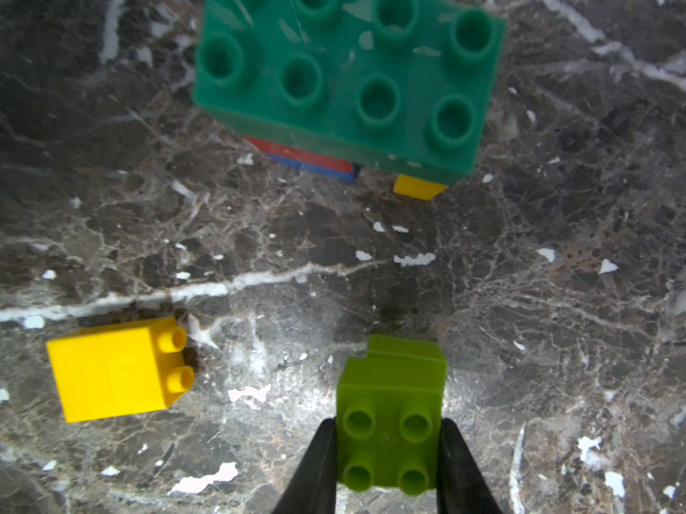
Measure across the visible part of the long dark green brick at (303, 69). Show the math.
True size ≈ 6.0 cm
Edge pixels: (198, 46), (486, 111)
Size in the image = √((486 - 198)² + (111 - 46)²) = 295 px
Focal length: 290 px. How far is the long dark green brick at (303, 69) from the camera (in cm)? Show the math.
Distance = focal length · true size / size in the image = 290 · 6.0 / 295 = 5.9 cm
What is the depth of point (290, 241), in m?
0.123
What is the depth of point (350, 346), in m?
0.129
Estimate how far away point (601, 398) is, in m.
0.136
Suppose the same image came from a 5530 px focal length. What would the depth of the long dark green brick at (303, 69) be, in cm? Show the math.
Distance = focal length · true size / size in the image = 5530 · 6.0 / 295 = 112.5 cm
